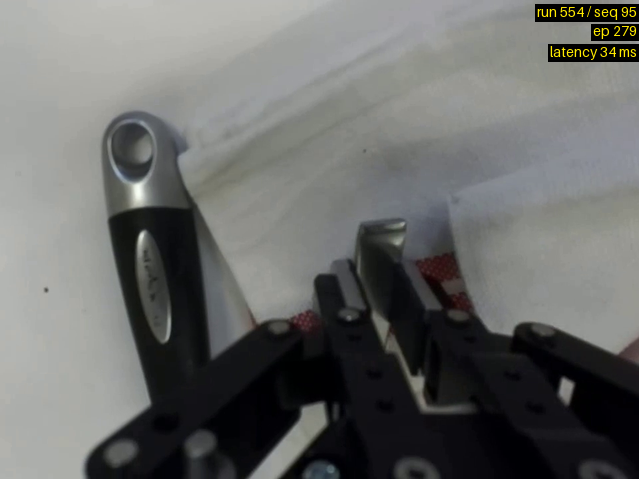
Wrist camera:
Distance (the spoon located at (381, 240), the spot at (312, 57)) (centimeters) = 6.8
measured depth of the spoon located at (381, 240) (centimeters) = 16.2
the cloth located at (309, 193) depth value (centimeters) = 17.9
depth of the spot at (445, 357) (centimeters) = 11.4
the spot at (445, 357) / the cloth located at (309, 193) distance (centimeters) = 8.5
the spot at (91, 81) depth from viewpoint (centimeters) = 16.8
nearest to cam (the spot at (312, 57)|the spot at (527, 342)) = spot at (527, 342)
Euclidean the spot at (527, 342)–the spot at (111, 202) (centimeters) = 13.2
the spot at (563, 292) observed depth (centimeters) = 16.9
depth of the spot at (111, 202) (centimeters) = 16.0
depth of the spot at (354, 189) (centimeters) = 18.0
